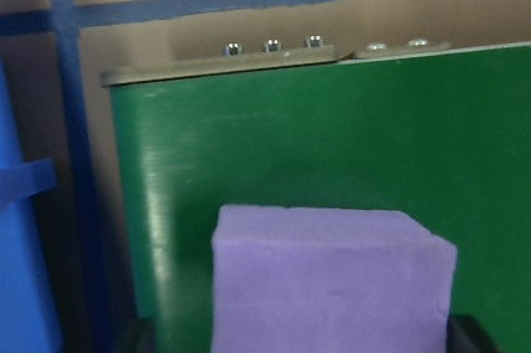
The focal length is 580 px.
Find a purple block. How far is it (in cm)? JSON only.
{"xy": [332, 297], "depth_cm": 14.5}
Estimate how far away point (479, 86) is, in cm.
19.5
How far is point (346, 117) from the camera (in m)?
0.195
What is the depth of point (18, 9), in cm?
26.0
